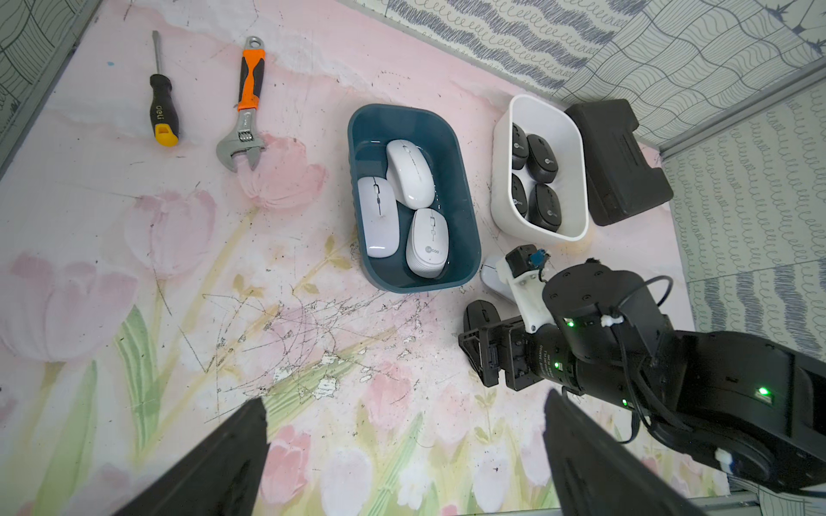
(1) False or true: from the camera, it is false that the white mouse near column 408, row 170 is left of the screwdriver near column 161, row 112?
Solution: True.
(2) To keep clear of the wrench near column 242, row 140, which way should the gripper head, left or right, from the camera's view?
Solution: Right.
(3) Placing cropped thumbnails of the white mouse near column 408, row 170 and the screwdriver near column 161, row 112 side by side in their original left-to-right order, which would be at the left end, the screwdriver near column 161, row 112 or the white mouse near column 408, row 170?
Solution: The screwdriver.
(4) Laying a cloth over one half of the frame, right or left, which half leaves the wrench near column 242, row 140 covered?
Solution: Left.
